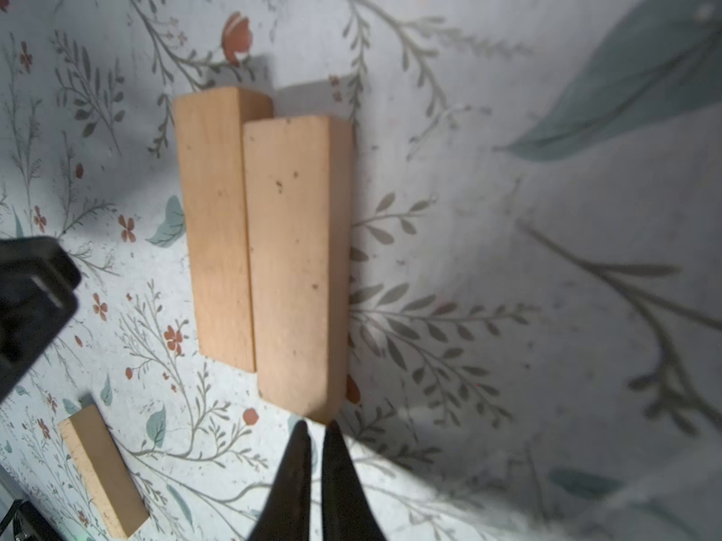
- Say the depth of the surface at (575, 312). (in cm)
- Looks like 7 cm.
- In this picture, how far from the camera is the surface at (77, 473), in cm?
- It's about 21 cm away.
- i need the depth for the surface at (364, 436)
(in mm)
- 98 mm, roughly.
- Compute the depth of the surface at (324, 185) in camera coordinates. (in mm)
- It's 67 mm away.
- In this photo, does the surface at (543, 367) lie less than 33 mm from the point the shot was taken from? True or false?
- false
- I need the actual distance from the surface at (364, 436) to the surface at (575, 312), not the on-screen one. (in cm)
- Looks like 7 cm.
